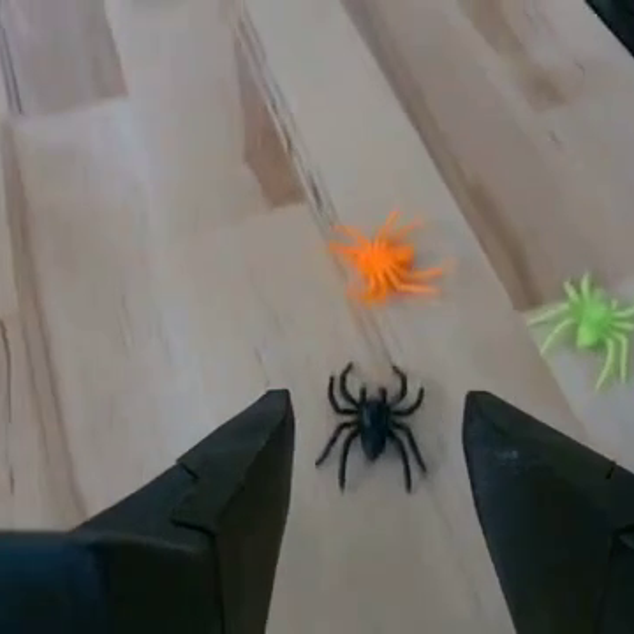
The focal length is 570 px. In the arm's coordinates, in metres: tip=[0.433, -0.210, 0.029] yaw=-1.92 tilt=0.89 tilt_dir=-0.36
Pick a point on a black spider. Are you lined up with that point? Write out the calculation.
Black spider: at (370, 427)
Spot straight below the gripper: (372, 474)
Gap right in the image ≈ 0.000 m
Gap up in the image ≈ 0.012 m
Image right, in the arm's axes = (cos(yaw), sin(yaw)) = (cos(-1.92), sin(-1.92)) = (-0.342, -0.940)
Image up, in the arm's axes = (-sin(yaw), cos(yaw)) = (0.940, -0.342)
Move = gap right × image right + gap up × image up = 0.000 × (-0.342, -0.940) + 0.012 × (0.940, -0.342) = (0.011, -0.004) m
Target = tip + move = (0.433, -0.210) + (0.011, -0.004) = (0.444, -0.214) m
Length of the move = √(0.011² + (-0.004)²) = 0.012 m
Lined up (within 0.02 m)? 0.012 < 0.02, so yes
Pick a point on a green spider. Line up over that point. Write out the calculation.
Green spider: at (589, 321)
Spot straight below the gripper: (372, 474)
Gap right in the image ≈ 0.063 m
Gap up in the image ≈ 0.043 m
Image right, in the arm's axes = (cos(yaw), sin(yaw)) = (cos(-1.92), sin(-1.92)) = (-0.342, -0.940)
Image up, in the arm's axes = (-sin(yaw), cos(yaw)) = (0.940, -0.342)
Move = gap right × image right + gap up × image up = 0.063 × (-0.342, -0.940) + 0.043 × (0.940, -0.342) = (0.019, -0.074) m
Target = tip + move = (0.433, -0.210) + (0.019, -0.074) = (0.452, -0.284) m
Length of the move = √(0.019² + (-0.074)²) = 0.076 m
Already lined up (within 0.02 m)? 0.076 ≥ 0.02, so no
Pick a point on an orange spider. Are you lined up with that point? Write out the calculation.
Orange spider: at (383, 265)
Spot straight below the gripper: (372, 474)
Gap right in the image ≈ 0.005 m
Gap up in the image ≈ 0.059 m
Image right, in the arm's axes = (cos(yaw), sin(yaw)) = (cos(-1.92), sin(-1.92)) = (-0.342, -0.940)
Image up, in the arm's axes = (-sin(yaw), cos(yaw)) = (0.940, -0.342)
Move = gap right × image right + gap up × image up = 0.005 × (-0.342, -0.940) + 0.059 × (0.940, -0.342) = (0.054, -0.025) m
Target = tip + move = (0.433, -0.210) + (0.054, -0.025) = (0.487, -0.235) m
Length of the move = √(0.054² + (-0.025)²) = 0.060 m
Lined up (within 0.02 m)? 0.060 ≥ 0.02, so no
